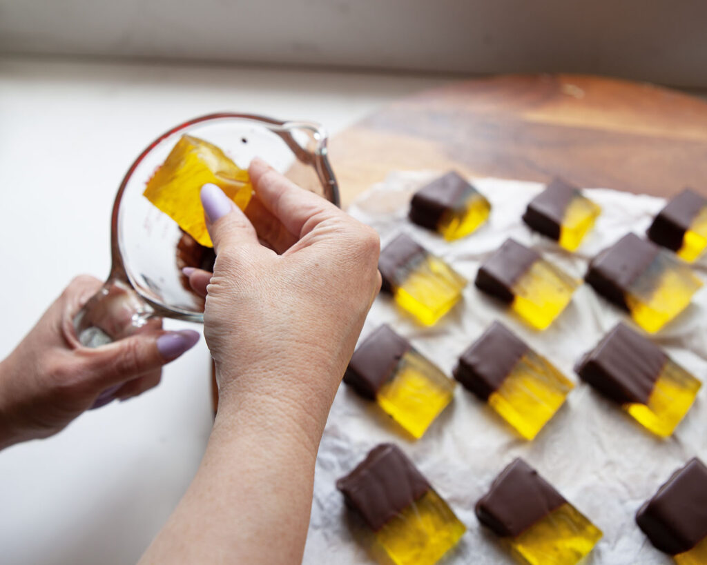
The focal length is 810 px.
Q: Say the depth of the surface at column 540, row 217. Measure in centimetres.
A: Maybe 47.2 cm.
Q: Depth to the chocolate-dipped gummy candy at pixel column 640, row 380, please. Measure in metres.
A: Its depth is about 0.425 m.
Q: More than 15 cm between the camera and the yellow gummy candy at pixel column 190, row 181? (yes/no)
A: yes
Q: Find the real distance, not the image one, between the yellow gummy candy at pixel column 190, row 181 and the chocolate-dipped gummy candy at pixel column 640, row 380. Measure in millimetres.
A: Best guess: 252 mm.
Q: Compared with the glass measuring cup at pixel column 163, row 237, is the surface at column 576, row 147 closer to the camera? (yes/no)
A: no
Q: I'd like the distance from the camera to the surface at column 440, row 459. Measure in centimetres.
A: The depth is 41.8 cm.
